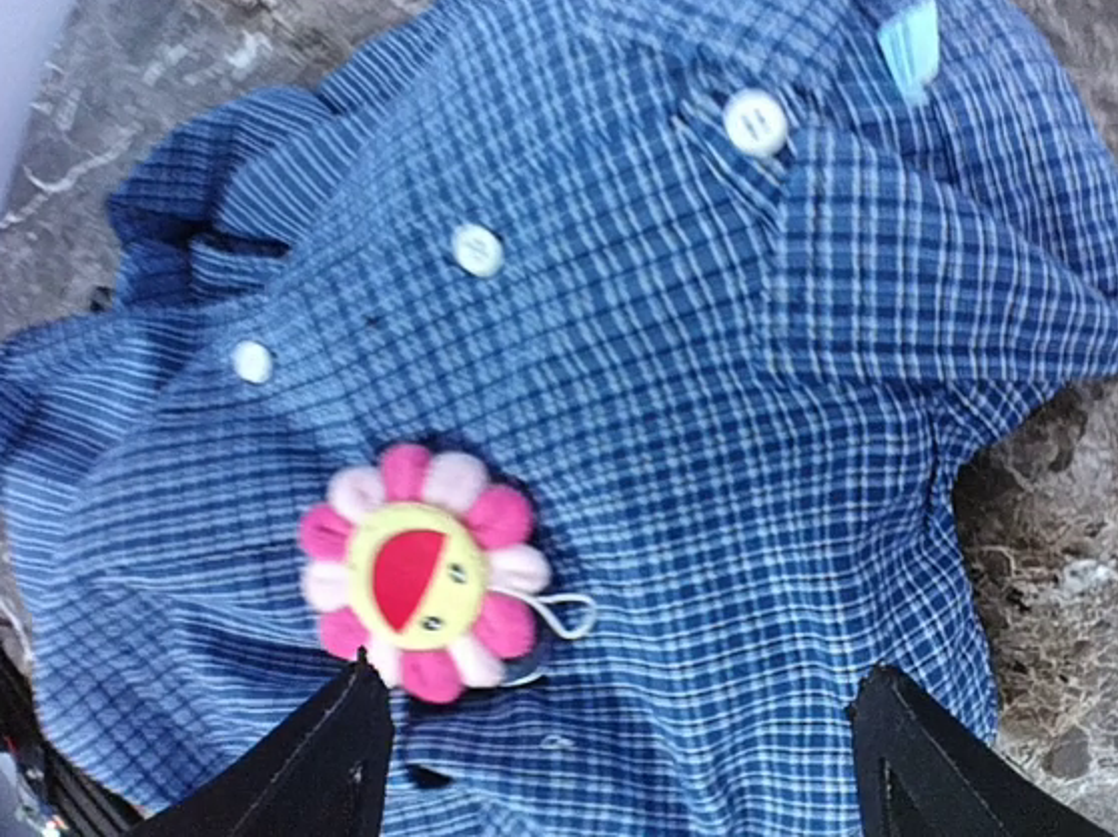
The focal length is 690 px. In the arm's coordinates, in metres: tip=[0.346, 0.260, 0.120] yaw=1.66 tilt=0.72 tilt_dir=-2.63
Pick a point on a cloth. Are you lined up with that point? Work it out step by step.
Cloth: pixel (736, 365)
Going straight down, the gripper lands at: (719, 628)
Gap right in the picture ≈ 0.006 m
Gap up in the picture ≈ 0.061 m
Picture right, in the arm's axes = (cos(yaw), sin(yaw)) = (cos(1.66), sin(1.66)) = (-0.089, 0.996)
Picture up, in the arm's axes = (-sin(yaw), cos(yaw)) = (-0.996, -0.089)
Move = gap right × picture right + gap up × picture up = 0.006 × (-0.089, 0.996) + 0.061 × (-0.996, -0.089) = (-0.061, 0.001) m
New position = tip + move = (0.346, 0.260) + (-0.061, 0.001) = (0.285, 0.261) m
Length of the move = √((-0.061)² + 0.001²) = 0.061 m
Lined up (within 0.02 m)? 0.061 ≥ 0.02, so no
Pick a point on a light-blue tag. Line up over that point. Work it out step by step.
Light-blue tag: pixel (910, 35)
Going straight down, the gripper lands at: (719, 628)
Gap right in the picture ≈ 0.056 m
Gap up in the picture ≈ 0.135 m
Picture right, in the arm's axes = (cos(yaw), sin(yaw)) = (cos(1.66), sin(1.66)) = (-0.089, 0.996)
Picture up, in the arm's axes = (-sin(yaw), cos(yaw)) = (-0.996, -0.089)
Move = gap right × picture right + gap up × picture up = 0.056 × (-0.089, 0.996) + 0.135 × (-0.996, -0.089) = (-0.139, 0.044) m
New position = tip + move = (0.346, 0.260) + (-0.139, 0.044) = (0.207, 0.304) m
Length of the move = √((-0.139)² + 0.044²) = 0.146 m
Already lined up (within 0.02 m)? 0.146 ≥ 0.02, so no
